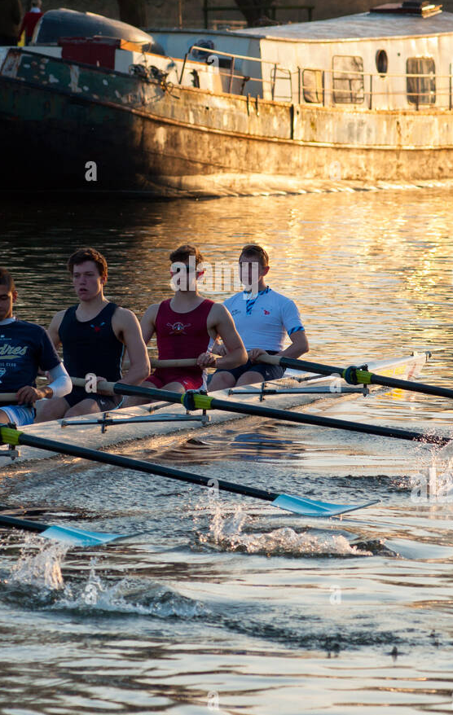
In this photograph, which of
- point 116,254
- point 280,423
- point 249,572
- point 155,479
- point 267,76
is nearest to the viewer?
point 249,572

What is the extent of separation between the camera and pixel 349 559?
8.28m

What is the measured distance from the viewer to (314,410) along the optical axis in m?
12.6

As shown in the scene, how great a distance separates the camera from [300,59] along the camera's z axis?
2991 centimetres

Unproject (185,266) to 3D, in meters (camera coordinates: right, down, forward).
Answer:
(-0.30, -0.66, 11.17)

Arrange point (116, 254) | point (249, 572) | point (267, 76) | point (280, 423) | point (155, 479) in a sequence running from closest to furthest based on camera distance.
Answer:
point (249, 572), point (155, 479), point (280, 423), point (116, 254), point (267, 76)

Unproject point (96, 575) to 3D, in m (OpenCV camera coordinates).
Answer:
(-0.67, 1.12, 7.87)

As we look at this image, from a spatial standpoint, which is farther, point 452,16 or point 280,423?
point 452,16

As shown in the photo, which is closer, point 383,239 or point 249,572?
point 249,572

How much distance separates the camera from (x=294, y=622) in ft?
23.5

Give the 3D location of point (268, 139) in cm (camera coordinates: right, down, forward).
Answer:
(83, -431, 3020)

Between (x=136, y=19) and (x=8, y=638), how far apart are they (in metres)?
35.7

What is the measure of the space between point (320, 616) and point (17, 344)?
12.3 ft

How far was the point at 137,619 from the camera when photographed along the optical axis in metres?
7.20

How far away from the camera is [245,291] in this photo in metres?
12.8

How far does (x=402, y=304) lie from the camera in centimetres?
1813

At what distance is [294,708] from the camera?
20.0 feet

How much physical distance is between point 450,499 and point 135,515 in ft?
6.57

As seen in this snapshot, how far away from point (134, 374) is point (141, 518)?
1.96 meters

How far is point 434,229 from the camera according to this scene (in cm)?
2609

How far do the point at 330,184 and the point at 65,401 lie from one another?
72.2 feet

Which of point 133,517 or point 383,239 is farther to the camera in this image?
point 383,239

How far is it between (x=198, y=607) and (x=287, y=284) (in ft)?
40.2
